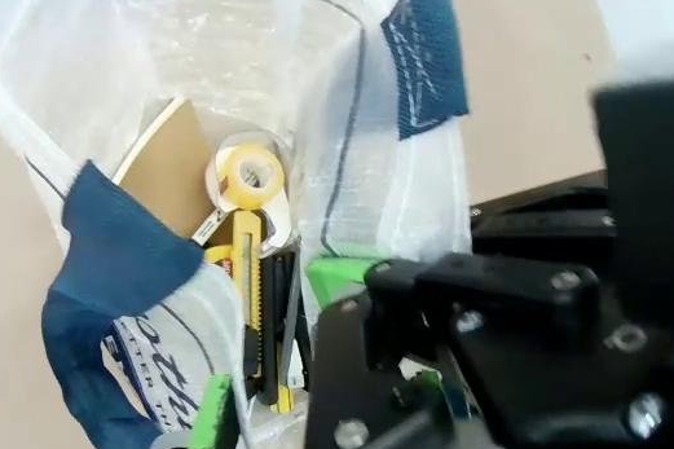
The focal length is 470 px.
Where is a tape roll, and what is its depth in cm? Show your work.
Pixel: (251, 174)
Opposite edges: (218, 180), (284, 174)
Size in the image = sqrt((284 - 218)**2 + (180 - 174)**2) = 66 px
Actual size ~ 5.3 cm
Distance = focal length * actual size / size in the image = 470 * 5.3 / 66 = 37.7 cm
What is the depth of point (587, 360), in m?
0.070
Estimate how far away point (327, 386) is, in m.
0.090
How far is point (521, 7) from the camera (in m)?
0.451
